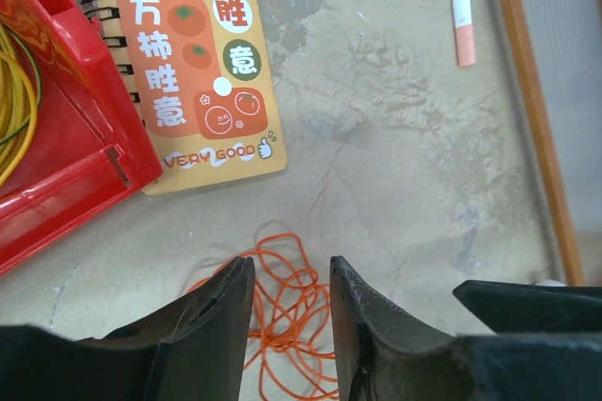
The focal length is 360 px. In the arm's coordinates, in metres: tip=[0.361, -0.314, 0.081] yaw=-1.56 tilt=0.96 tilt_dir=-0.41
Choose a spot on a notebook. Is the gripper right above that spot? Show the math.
Notebook: pixel (185, 43)
Spot straight below the gripper: (238, 248)
Error right in the image ≈ -0.033 m
Error up in the image ≈ 0.104 m
Image right, in the arm's axes = (cos(yaw), sin(yaw)) = (cos(-1.56), sin(-1.56)) = (0.011, -1.000)
Image up, in the arm's axes = (-sin(yaw), cos(yaw)) = (1.000, 0.011)
Move = error right × image right + error up × image up = -0.033 × (0.011, -1.000) + 0.104 × (1.000, 0.011) = (0.104, 0.034) m
New position = tip + move = (0.361, -0.314) + (0.104, 0.034) = (0.465, -0.280) m
Length of the move = √(0.104² + 0.034²) = 0.109 m
Lined up (within 0.02 m)? 0.109 ≥ 0.02, so no
